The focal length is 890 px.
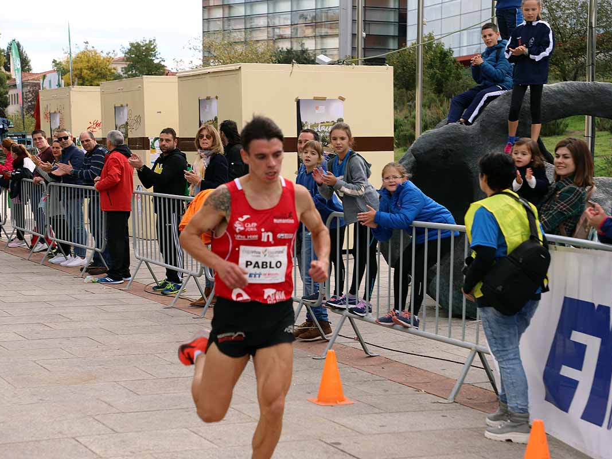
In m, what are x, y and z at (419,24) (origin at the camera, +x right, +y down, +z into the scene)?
(2.59, -4.69, 20.37)

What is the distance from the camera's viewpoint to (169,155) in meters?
11.8

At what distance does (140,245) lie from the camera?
12.3m

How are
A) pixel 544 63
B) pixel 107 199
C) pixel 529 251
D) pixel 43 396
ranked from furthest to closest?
pixel 107 199 → pixel 544 63 → pixel 43 396 → pixel 529 251

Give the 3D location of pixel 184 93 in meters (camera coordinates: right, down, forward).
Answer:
(-2.34, -2.64, 17.26)

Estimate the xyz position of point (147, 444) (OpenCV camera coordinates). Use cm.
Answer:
(-99, 134, 555)

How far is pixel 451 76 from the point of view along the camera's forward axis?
168 ft

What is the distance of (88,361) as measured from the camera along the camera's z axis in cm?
792

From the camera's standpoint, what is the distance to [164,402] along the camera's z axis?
259 inches

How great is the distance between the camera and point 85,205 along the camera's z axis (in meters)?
14.1

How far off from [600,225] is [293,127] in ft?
34.1

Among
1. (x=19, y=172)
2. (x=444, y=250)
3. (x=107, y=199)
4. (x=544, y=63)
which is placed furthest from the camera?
(x=19, y=172)

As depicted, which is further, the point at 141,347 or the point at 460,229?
the point at 141,347

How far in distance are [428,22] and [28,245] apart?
60628 mm

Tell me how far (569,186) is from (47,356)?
4.81 m

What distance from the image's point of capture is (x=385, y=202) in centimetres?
821

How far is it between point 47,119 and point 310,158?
17569mm

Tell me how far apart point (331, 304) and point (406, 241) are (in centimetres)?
98

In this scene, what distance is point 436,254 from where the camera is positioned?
26.3ft

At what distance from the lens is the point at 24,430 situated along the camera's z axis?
5.82 metres

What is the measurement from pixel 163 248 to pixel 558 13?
3484 cm

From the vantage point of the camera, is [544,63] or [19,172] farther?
[19,172]

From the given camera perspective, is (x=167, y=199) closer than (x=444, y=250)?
No
